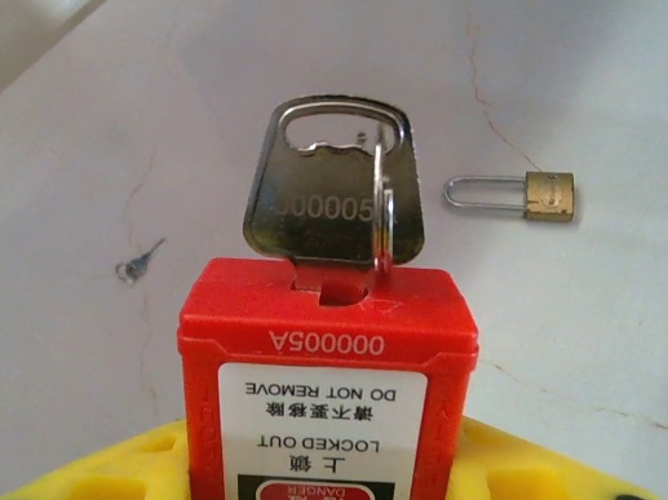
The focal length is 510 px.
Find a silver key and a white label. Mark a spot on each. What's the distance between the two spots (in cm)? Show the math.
Silver key: pixel (312, 213), depth ≈ 7.1 cm
White label: pixel (319, 442), depth ≈ 6.9 cm
Offset across the image ≈ 3.1 cm
Depth offset = 7.1 - 6.9 = 0.2 cm
Distance = sqrt(offset across the image^2 + depth offset^2) = sqrt(3.1^2 + 0.2^2) = 3.1 cm
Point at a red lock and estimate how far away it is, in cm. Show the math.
Location: (326, 407)
Edge pixels: (186, 407), (460, 421)
Size in pixels = sqrt((460 - 186)^2 + (421 - 407)^2) = 274 px
Actual size ≈ 3.7 cm
Distance = focal length * actual size / size in pixels = 510 * 3.7 / 274 = 6.9 cm
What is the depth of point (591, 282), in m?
0.269
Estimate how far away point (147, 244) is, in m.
0.348
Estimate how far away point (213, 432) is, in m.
0.070
